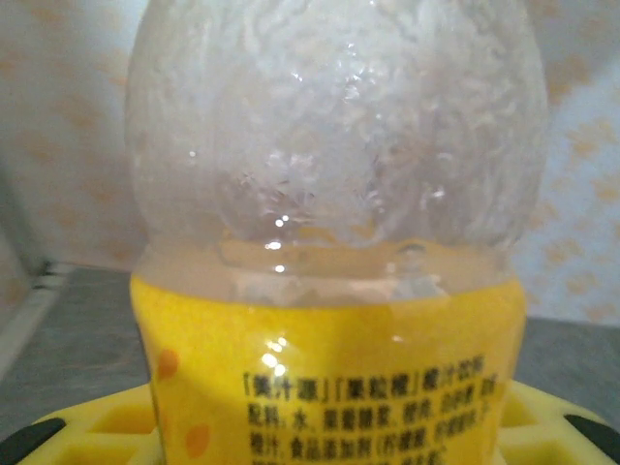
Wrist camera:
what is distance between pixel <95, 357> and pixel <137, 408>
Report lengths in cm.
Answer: 56.1
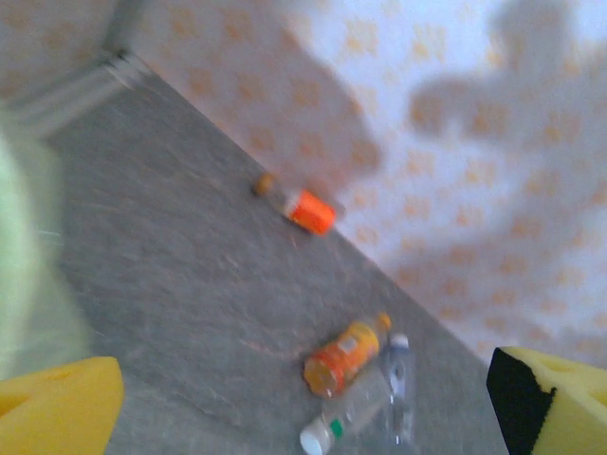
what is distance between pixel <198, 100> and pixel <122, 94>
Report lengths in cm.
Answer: 13.0
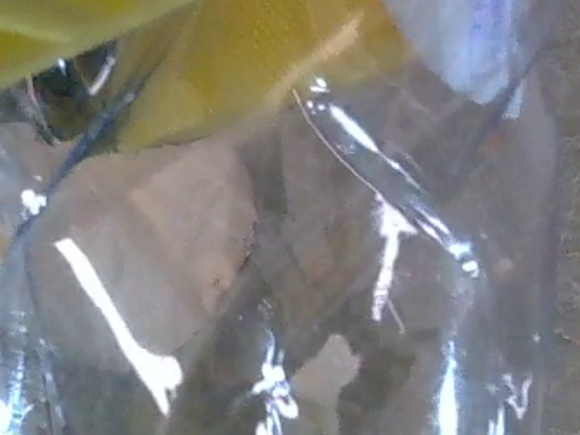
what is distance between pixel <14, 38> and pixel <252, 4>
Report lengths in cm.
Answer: 6.0
